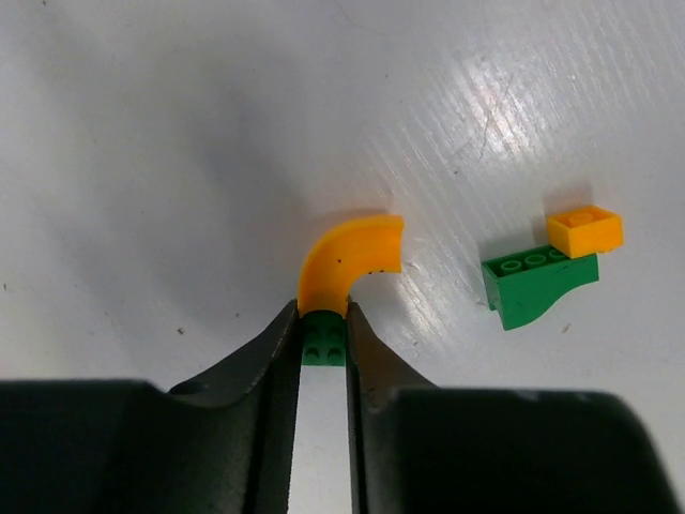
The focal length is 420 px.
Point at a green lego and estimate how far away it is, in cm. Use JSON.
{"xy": [527, 281], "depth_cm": 13.1}
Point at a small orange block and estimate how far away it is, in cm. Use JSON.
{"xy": [585, 230], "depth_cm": 12.6}
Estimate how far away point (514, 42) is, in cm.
12.1
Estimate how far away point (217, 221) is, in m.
0.140
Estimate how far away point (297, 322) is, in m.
0.127
